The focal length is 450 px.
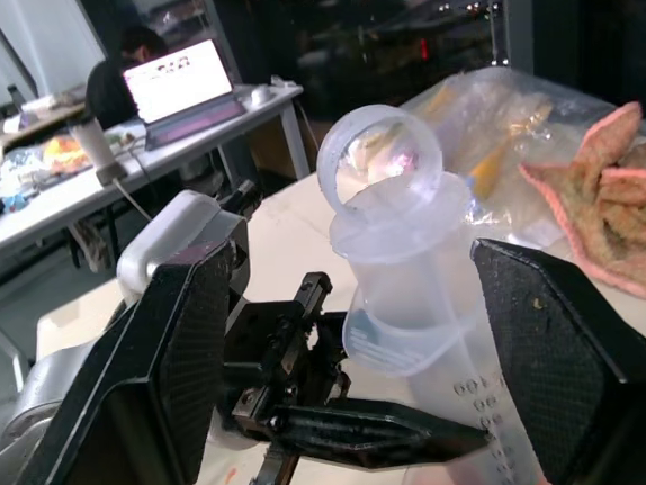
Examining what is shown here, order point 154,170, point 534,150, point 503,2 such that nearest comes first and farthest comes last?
1. point 534,150
2. point 503,2
3. point 154,170

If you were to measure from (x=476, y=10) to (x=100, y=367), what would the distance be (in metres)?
1.128

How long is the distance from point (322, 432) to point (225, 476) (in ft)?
0.786

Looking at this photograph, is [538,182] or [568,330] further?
[538,182]

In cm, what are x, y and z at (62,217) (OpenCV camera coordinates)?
(-67.5, -6.4, 111.8)

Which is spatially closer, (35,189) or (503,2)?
(503,2)

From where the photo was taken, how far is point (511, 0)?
2.943 ft

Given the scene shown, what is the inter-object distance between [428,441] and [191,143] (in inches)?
53.25

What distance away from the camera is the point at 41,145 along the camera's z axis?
57.75 inches

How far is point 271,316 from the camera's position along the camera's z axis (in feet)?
0.627

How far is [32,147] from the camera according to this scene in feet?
4.777

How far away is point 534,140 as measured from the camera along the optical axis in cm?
56.5

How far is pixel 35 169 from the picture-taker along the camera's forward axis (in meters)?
1.380

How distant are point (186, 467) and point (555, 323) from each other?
62mm

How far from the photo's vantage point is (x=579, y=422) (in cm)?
6.6

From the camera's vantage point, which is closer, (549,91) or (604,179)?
(604,179)

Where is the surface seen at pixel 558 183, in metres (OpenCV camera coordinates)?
(0.247, -0.062, 0.470)

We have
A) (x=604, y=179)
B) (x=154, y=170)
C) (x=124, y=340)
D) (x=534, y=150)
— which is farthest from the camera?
(x=154, y=170)

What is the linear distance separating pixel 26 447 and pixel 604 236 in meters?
0.475

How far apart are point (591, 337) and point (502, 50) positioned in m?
1.053

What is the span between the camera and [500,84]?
2.142ft

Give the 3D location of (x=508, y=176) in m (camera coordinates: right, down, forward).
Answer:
(0.219, -0.079, 0.531)

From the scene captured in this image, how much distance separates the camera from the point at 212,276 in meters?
0.084
